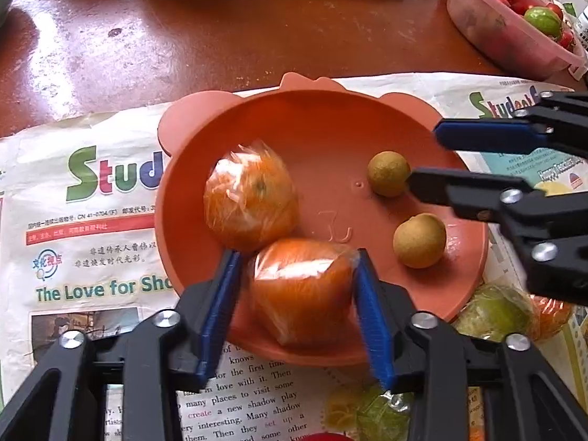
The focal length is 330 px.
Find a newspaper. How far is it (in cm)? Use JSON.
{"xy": [67, 222], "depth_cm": 13.1}
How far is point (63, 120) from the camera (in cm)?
15.7
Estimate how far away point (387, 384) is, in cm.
6.5
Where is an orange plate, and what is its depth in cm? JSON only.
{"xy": [324, 129], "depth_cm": 17.7}
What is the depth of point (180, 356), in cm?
6.9
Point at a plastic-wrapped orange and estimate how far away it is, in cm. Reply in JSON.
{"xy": [251, 207], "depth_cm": 11.8}
